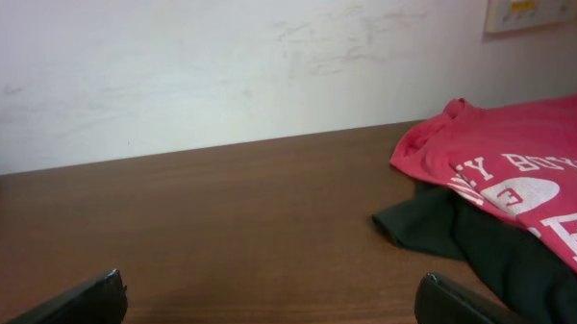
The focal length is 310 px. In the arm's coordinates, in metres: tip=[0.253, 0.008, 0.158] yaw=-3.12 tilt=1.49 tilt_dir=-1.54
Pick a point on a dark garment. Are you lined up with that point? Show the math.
Dark garment: at (434, 225)
Going straight down, the gripper lands: below the image
Error right in the image ≈ 0.152 m
Error up in the image ≈ 0.200 m
Image right, in the arm's axes = (cos(yaw), sin(yaw)) = (cos(-3.12), sin(-3.12)) = (-1.000, -0.022)
Image up, in the arm's axes = (-sin(yaw), cos(yaw)) = (0.022, -1.000)
Move = error right × image right + error up × image up = 0.152 × (-1.000, -0.022) + 0.200 × (0.022, -1.000) = (-0.148, -0.203) m
Goal = tip + move = (0.253, 0.008) + (-0.148, -0.203) = (0.105, -0.195) m
Length of the move = √((-0.148)² + (-0.203)²) = 0.251 m
Lined up (within 0.02 m)? 0.251 ≥ 0.02, so no
